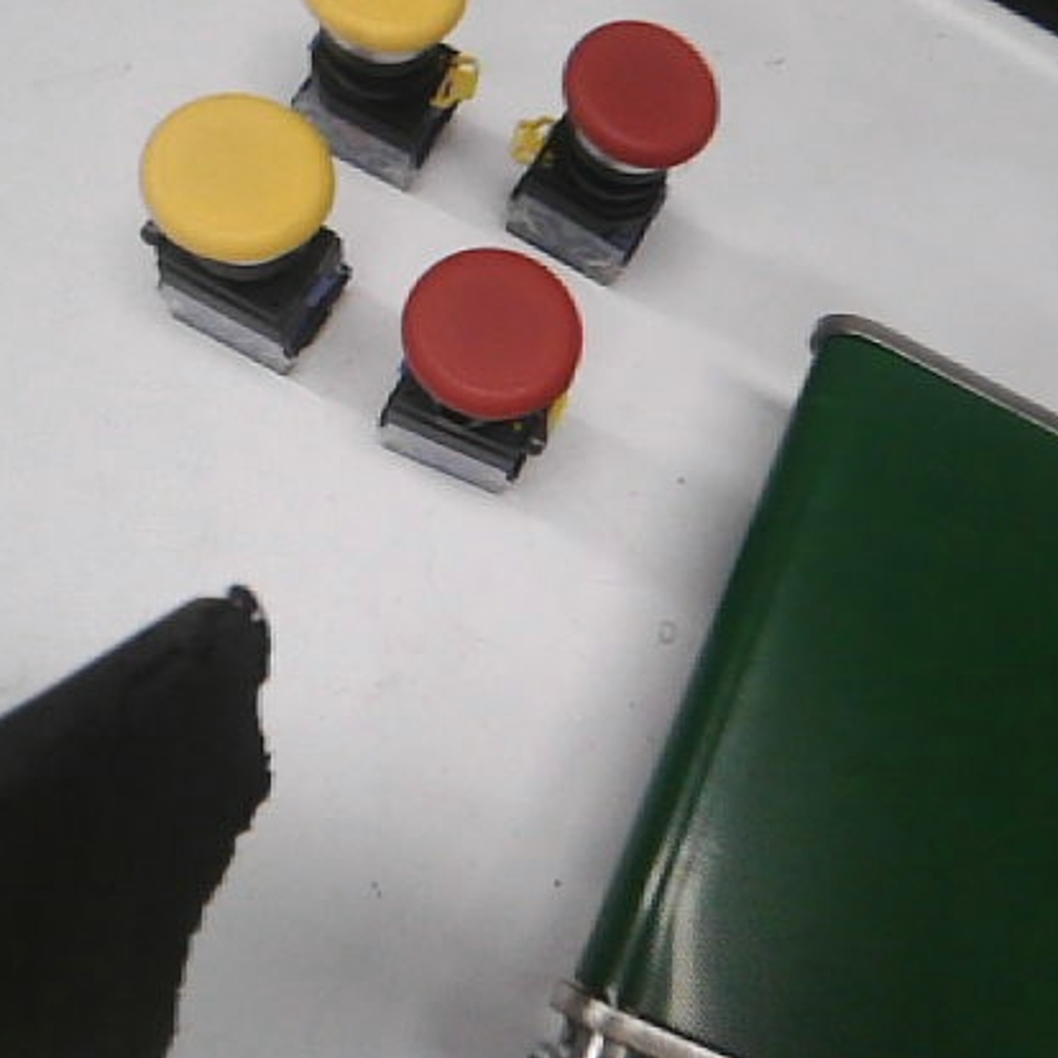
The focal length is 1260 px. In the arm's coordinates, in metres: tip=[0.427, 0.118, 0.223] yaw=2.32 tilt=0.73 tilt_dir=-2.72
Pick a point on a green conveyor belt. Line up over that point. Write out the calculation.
Green conveyor belt: at (1018, 706)
Going straight down, the gripper lands at: (438, 791)
Gap right in the picture ≈ 0.116 m
Gap up in the picture ≈ 0.022 m
Picture right, in the arm's axes = (cos(yaw), sin(yaw)) = (cos(2.32), sin(2.32)) = (-0.681, 0.732)
Picture up, in the arm's axes = (-sin(yaw), cos(yaw)) = (-0.732, -0.681)
Move = gap right × picture right + gap up × picture up = 0.116 × (-0.681, 0.732) + 0.022 × (-0.732, -0.681) = (-0.095, 0.070) m
Target = tip + move = (0.427, 0.118) + (-0.095, 0.070) = (0.332, 0.188) m
Distance to move = √((-0.095)² + 0.070²) = 0.118 m
Lined up to begin with (within 0.02 m)? 0.118 ≥ 0.02, so no
